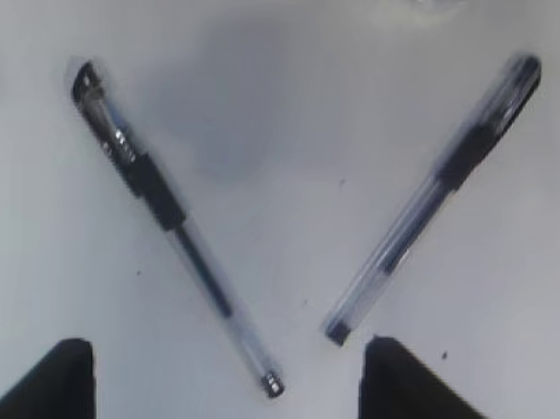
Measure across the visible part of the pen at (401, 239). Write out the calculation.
Physical span ≈ 15.4 cm
Edges: (329, 338), (536, 58)
Apparent span = √((536 - 329)² + (338 - 58)²) = 348 px
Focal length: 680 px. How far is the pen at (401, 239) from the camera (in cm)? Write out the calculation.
Depth = focal length × physical span / apparent span = 680 × 15.4 / 348 = 30.1 cm
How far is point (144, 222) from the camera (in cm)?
26.6
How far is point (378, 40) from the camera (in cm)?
28.7
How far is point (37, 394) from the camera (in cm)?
9.6
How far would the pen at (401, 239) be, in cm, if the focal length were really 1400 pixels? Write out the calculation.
Depth = focal length × physical span / apparent span = 1400 × 15.4 / 348 = 62.0 cm
